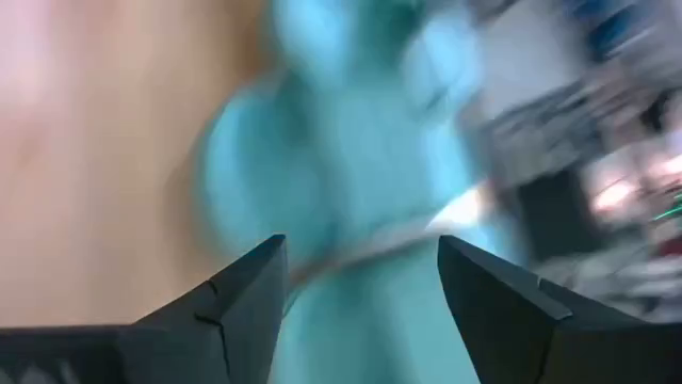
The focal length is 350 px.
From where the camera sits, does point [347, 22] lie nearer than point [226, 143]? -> No
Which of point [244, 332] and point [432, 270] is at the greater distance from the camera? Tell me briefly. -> Point [432, 270] sits farther back.
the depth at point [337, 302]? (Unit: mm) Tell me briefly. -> Its depth is about 176 millimeters.
